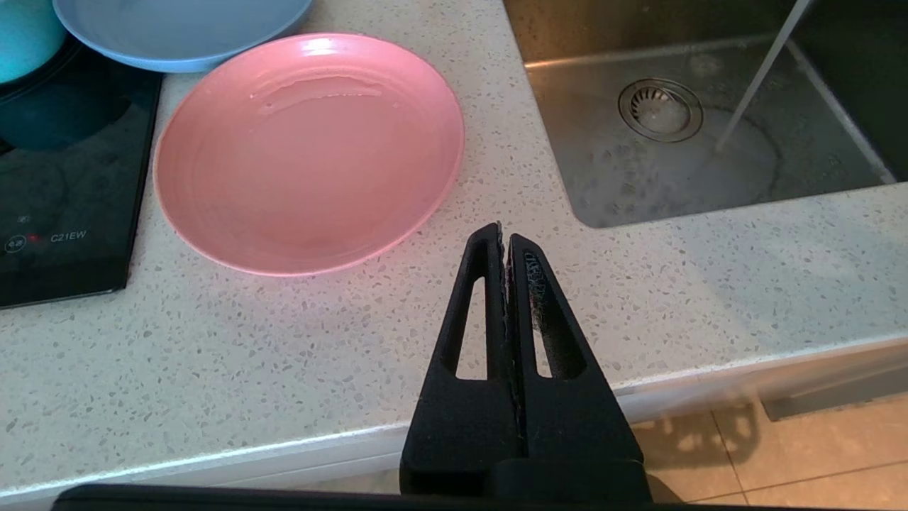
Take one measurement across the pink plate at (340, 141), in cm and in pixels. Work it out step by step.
Real size ≈ 20.2 cm
Endpoints: (163, 211), (455, 97)
Apparent size = √((455 − 163)² + (211 − 97)²) = 313 px
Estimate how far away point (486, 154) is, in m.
0.321
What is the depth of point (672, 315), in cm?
27.0
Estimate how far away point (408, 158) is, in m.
0.324
